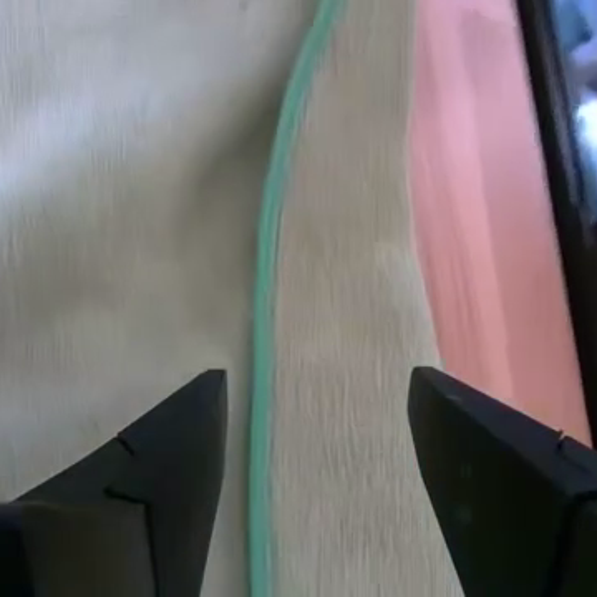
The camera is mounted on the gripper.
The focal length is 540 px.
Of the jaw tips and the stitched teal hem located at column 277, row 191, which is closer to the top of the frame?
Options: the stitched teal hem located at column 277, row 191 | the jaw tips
the stitched teal hem located at column 277, row 191
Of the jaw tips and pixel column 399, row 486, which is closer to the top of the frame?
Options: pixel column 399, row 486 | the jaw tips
the jaw tips
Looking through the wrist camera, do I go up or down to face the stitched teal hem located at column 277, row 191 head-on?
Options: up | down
up
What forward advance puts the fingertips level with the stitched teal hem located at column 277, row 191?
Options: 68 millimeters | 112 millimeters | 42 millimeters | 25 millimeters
68 millimeters
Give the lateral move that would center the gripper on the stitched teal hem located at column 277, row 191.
7 millimeters to the left
